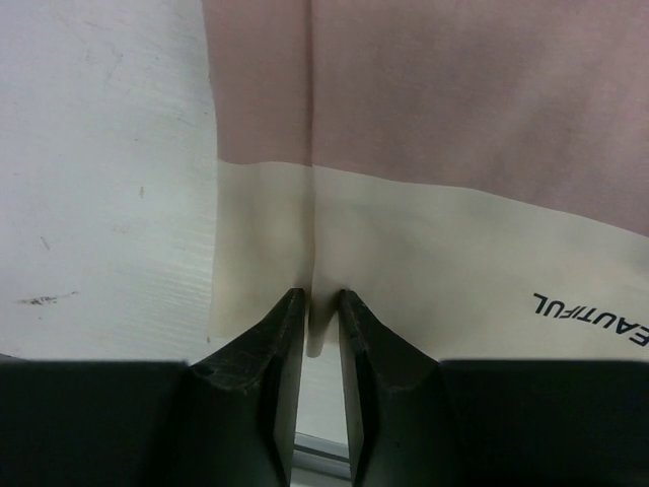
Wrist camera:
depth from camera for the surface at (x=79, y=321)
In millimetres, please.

167 millimetres

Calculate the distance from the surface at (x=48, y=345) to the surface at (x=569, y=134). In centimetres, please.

22 centimetres

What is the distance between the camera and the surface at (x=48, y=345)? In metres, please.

0.18 metres

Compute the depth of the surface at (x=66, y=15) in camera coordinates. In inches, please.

4 inches

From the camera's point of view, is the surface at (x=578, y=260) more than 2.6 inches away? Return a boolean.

True

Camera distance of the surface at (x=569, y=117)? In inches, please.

5 inches

